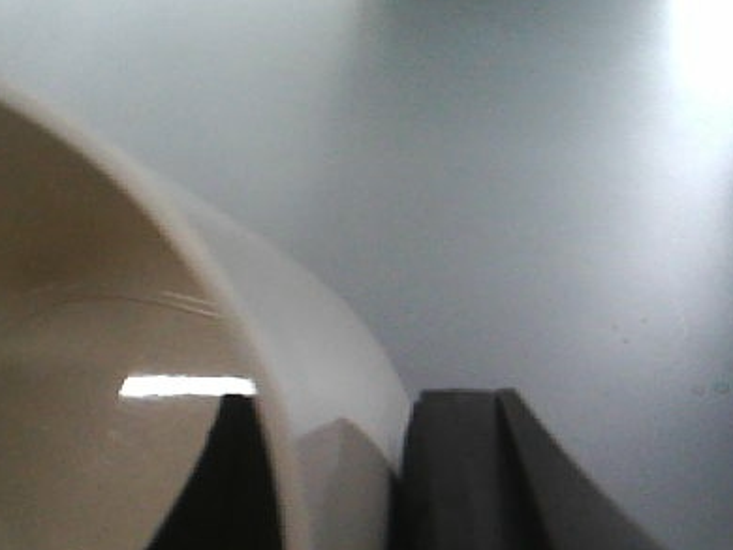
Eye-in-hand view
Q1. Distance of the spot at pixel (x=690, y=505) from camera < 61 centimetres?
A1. no

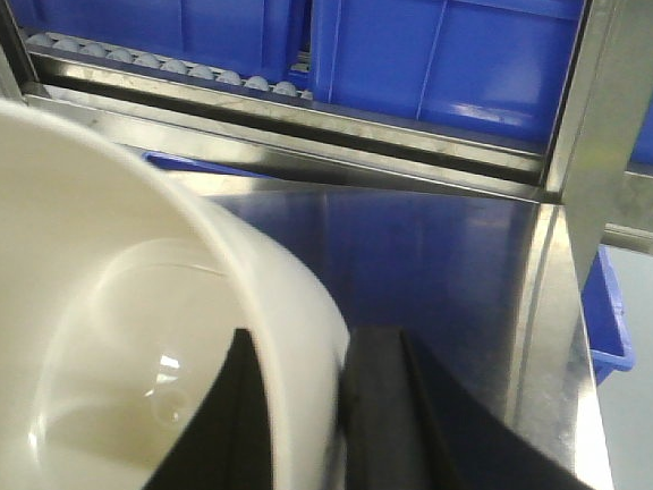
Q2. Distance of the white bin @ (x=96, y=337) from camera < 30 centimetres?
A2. yes

